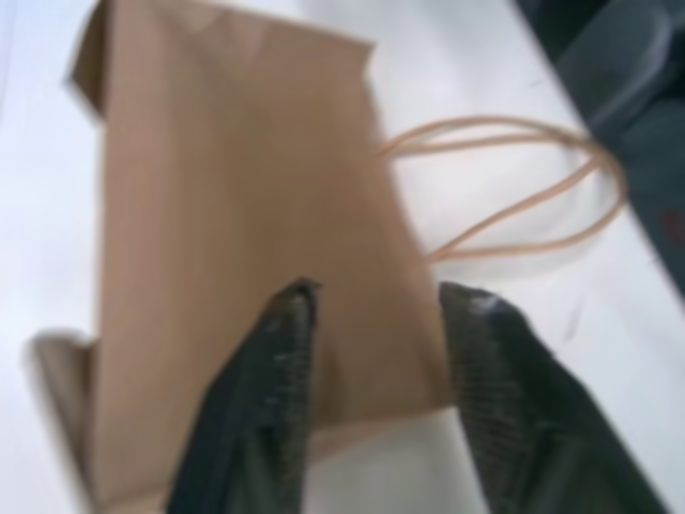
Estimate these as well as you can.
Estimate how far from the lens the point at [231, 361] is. 0.073 metres.
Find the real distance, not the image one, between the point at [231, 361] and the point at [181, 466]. 0.018 metres.
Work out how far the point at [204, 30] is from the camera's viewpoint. 0.172 metres.
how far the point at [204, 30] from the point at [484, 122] 0.142 metres.
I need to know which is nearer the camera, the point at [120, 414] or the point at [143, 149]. The point at [120, 414].
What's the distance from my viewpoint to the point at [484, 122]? 0.221 metres.
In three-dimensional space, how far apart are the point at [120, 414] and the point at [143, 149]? 0.079 metres.
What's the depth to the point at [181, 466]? 0.060 metres.
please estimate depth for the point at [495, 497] 0.073 metres.
